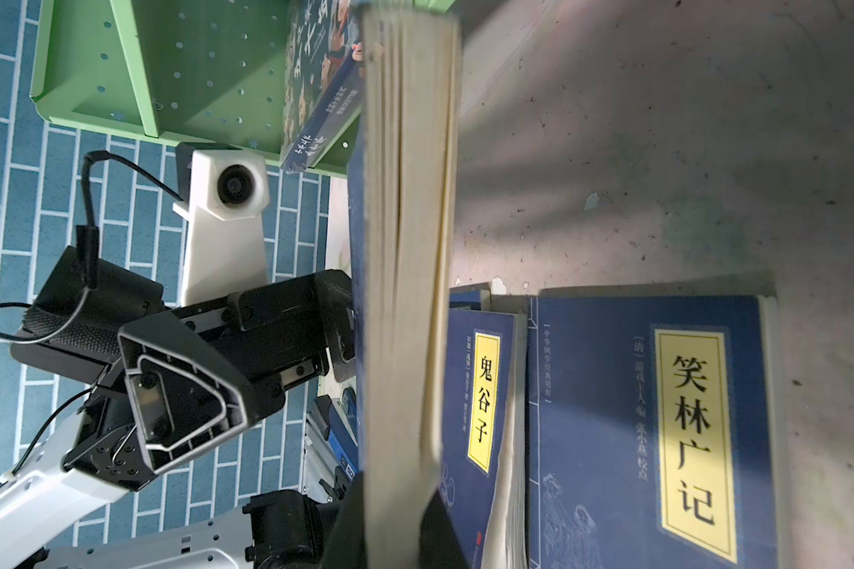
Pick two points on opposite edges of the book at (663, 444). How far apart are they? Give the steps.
True size ≈ 13.5 cm
Opposite edges: (528, 446), (780, 444)
Size in the image = √((780 − 528)² + (446 − 444)²) = 252 px
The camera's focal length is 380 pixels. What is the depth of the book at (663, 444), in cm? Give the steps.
Depth = focal length × true size ÷ size in the image = 380 × 13.5 ÷ 252 = 20.4 cm
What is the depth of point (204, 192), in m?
0.19
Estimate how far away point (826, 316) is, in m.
0.15
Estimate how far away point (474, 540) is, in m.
0.28
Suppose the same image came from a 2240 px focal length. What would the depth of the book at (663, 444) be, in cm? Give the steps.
Depth = focal length × true size ÷ size in the image = 2240 × 13.5 ÷ 252 = 120.0 cm
